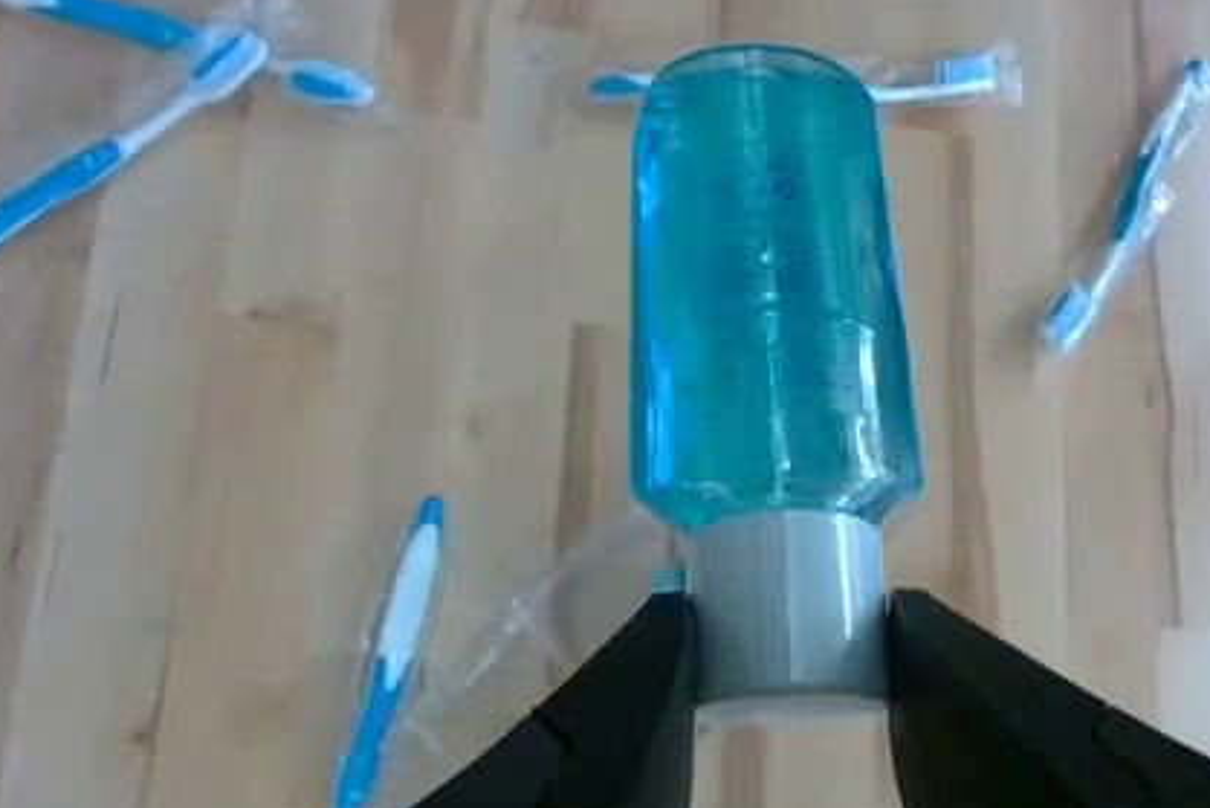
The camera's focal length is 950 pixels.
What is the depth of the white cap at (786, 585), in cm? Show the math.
True size ≈ 2.2 cm
Opposite edges: (782, 510), (795, 713)
Size in pixels = √((795 − 782)² + (713 − 510)²) = 203 px
Depth = focal length × true size ÷ size in pixels = 950 × 2.2 ÷ 203 = 10.3 cm
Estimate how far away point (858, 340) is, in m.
0.11
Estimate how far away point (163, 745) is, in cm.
32.4
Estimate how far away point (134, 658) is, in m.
0.33
